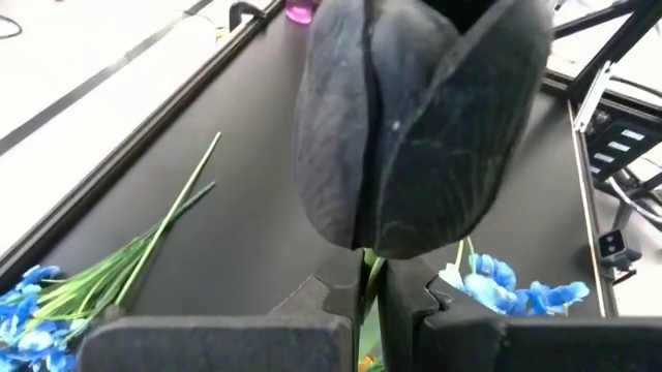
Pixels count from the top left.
Let me know the depth of the spot at (x=276, y=272). I need it in cm. Return JSON.

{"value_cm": 43.2}

How far away from the viewer does the spot at (x=91, y=186) sit in cm? Return JSON.

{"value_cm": 44.1}

I'd like the distance from the camera to the spot at (x=566, y=62). I need it in cm. Return JSON.

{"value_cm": 82.5}

Next, the distance between the spot at (x=359, y=126) and the spot at (x=276, y=272). I need it in cm. Return JSON.

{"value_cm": 39.5}

Camera-to-spot at (x=81, y=79) range in cm? Return JSON.

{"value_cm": 168.4}

Camera-to-spot at (x=266, y=97) range in cm? Return JSON.

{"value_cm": 61.2}

Tell me how far into the scene the spot at (x=443, y=210) sits, measured from the camera. I need it in cm. Return JSON.

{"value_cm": 6.9}

I want to know how far the spot at (x=359, y=126) is from the camera. I need it in cm. Return JSON.

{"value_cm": 6.3}

